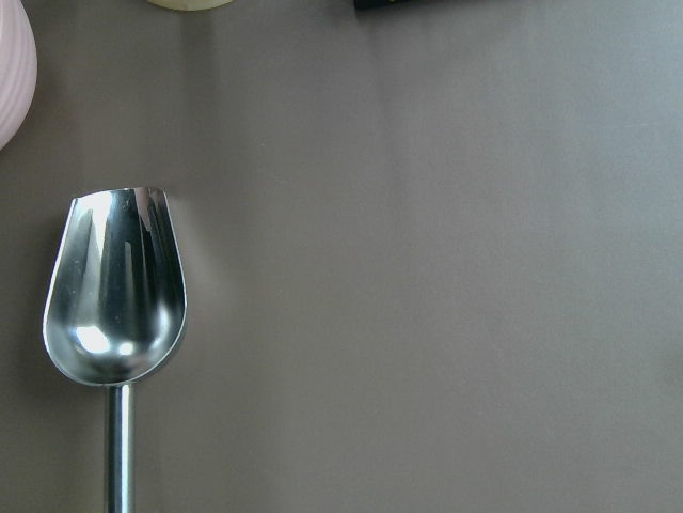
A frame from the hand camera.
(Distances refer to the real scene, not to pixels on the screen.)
| the point at x=635, y=295 → the point at x=222, y=402 length | 13in. |
| the point at x=573, y=58 / the point at x=435, y=149 distance | 5in. |
| the point at x=657, y=413 ↔ the point at x=229, y=463 distance | 13in. |
| distance from camera to the point at x=222, y=402 | 15in. |
| viewer distance to the point at x=635, y=295 | 15in. |
| the point at x=229, y=463 camera depth | 14in. |
